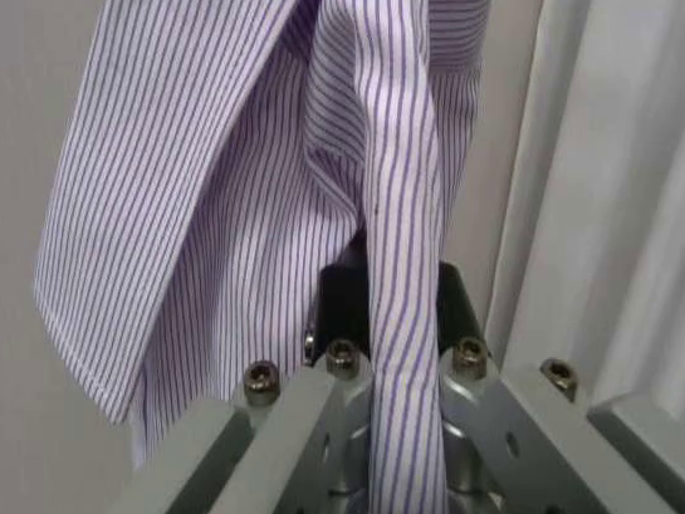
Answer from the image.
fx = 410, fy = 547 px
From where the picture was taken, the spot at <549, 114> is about 0.47 meters away.
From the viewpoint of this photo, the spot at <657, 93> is 0.39 meters away.
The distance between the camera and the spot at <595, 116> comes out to 0.43 meters.
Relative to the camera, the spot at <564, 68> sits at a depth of 0.45 meters.
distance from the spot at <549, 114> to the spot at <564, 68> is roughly 0.04 meters
